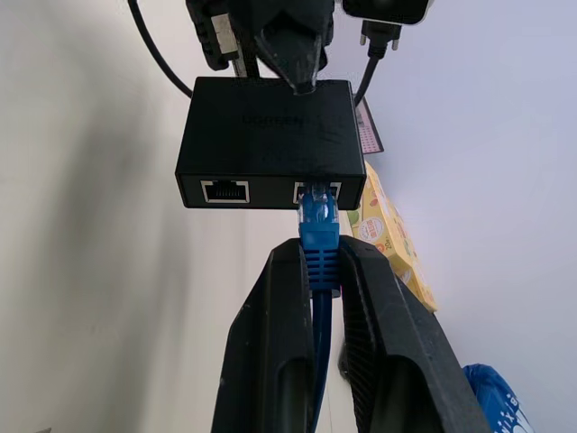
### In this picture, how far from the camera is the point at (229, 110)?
123 millimetres

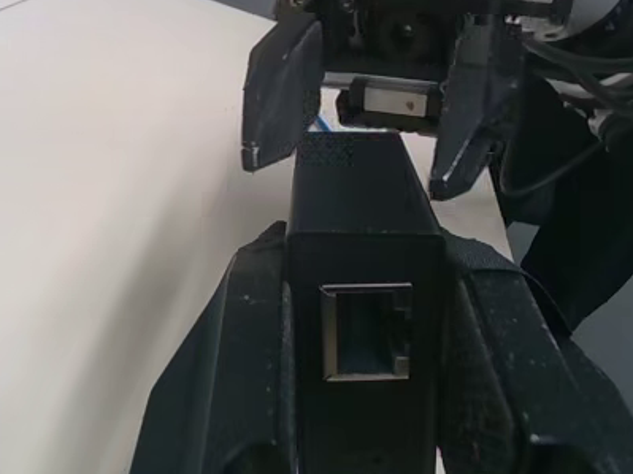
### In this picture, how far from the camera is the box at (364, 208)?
84 millimetres

